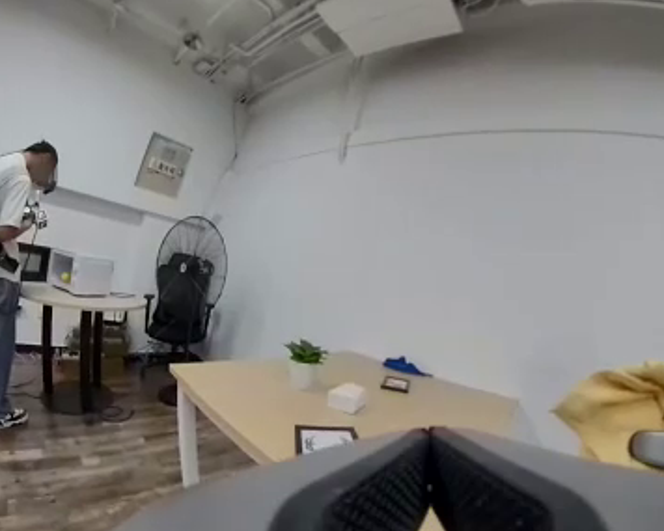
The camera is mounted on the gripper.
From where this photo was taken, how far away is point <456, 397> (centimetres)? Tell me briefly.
Point <456, 397> has a depth from the camera of 97.3 centimetres.
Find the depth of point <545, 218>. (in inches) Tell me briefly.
The camera is separated from point <545, 218> by 41.4 inches.
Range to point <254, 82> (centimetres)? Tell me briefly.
The estimated depth of point <254, 82> from the camera is 319.2 centimetres.
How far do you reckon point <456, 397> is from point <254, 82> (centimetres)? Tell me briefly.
Between point <456, 397> and point <254, 82>, the distance is 379.2 centimetres.
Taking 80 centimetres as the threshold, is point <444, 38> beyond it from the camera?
yes
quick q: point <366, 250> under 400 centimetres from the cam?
yes
